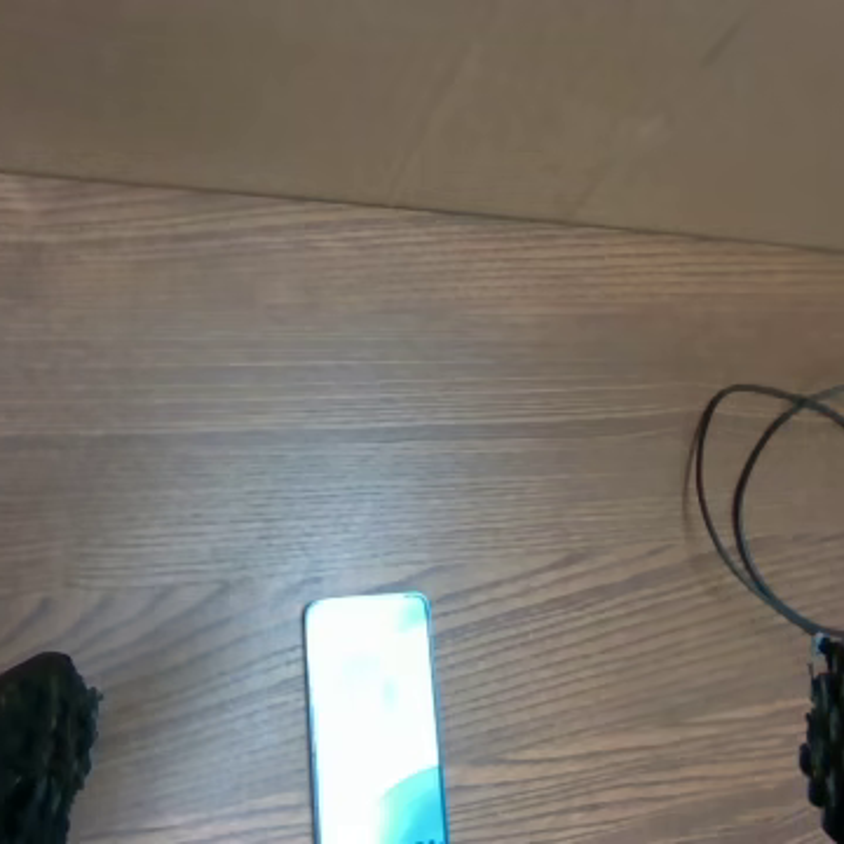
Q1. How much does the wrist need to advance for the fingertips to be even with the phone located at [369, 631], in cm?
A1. Approx. 28.5 cm.

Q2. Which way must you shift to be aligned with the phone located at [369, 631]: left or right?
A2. Left, judging by the image.

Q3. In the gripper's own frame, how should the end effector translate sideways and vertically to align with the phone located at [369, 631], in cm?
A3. Move the gripper 5.3 cm to the left and 24.1 cm down.

